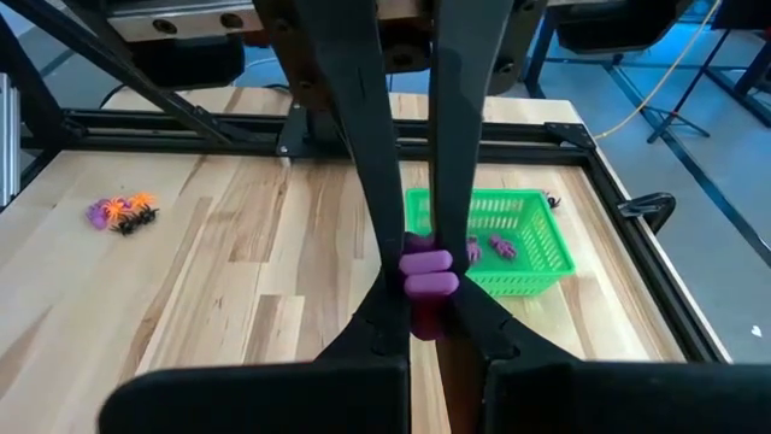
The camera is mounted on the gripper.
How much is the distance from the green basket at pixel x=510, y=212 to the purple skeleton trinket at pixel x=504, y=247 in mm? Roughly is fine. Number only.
43
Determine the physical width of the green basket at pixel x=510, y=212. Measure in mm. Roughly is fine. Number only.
97
